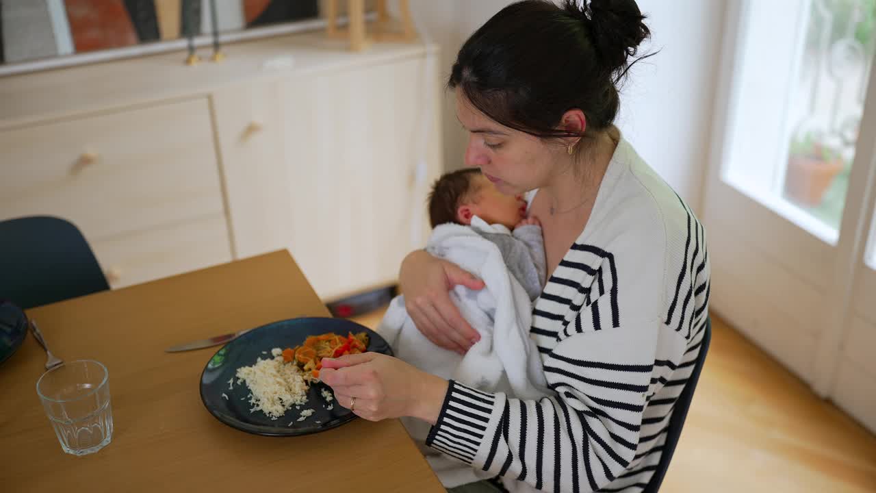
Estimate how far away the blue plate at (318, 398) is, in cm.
118.3
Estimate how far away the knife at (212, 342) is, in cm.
131.9
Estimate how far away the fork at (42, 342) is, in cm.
130.2
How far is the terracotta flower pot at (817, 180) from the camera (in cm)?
242.8
